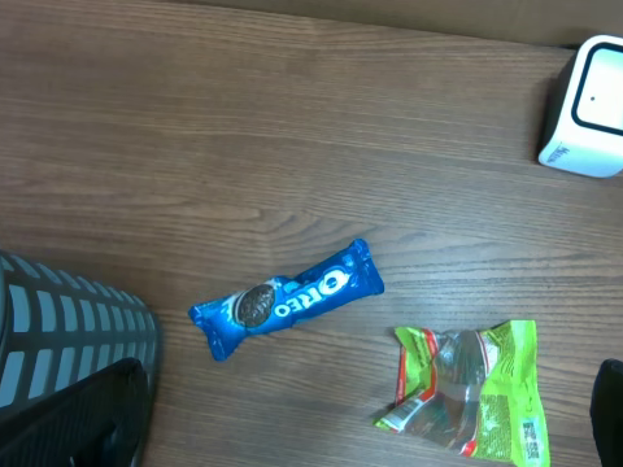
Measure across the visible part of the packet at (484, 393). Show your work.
Actual size: about 14.2 cm
Opposite edges: (397, 393), (537, 393)
Size in the image = 537 - 397 = 140 px
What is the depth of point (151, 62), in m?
0.508
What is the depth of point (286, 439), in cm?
42.8
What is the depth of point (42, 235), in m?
0.466
